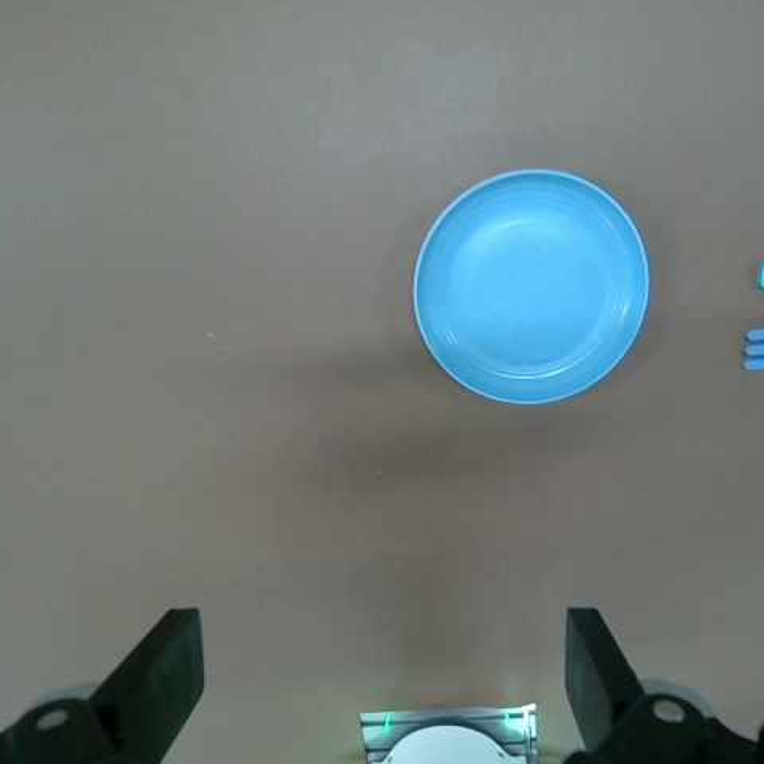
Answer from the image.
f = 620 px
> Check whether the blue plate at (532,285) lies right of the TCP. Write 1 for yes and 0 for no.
1
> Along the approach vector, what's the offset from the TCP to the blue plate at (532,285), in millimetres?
381 millimetres
